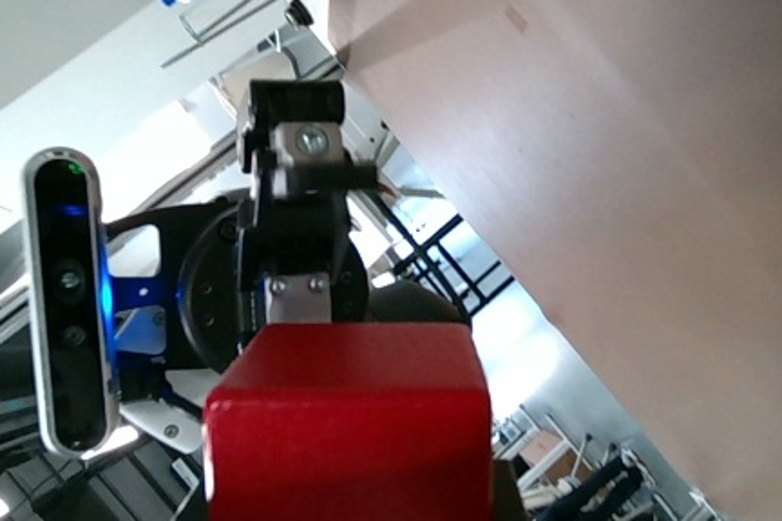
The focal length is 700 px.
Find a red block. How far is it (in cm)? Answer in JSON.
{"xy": [346, 429], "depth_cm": 12.2}
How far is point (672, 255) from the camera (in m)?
0.798
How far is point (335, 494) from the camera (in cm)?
12.3
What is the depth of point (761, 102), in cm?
52.0
